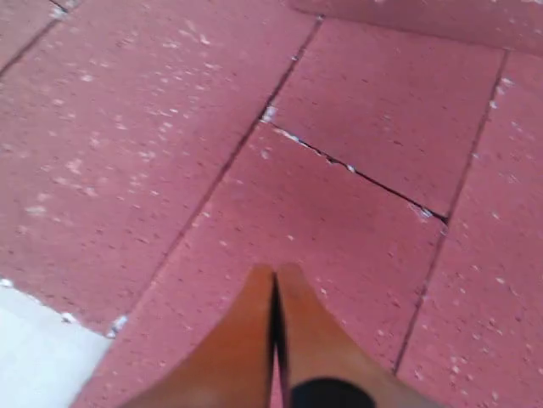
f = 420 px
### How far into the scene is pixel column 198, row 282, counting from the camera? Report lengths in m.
0.191 m or so.

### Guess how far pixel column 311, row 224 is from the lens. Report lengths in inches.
I'd estimate 8.3 in.

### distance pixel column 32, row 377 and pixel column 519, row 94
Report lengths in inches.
Just about 12.2 in.

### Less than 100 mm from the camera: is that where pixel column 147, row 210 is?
no

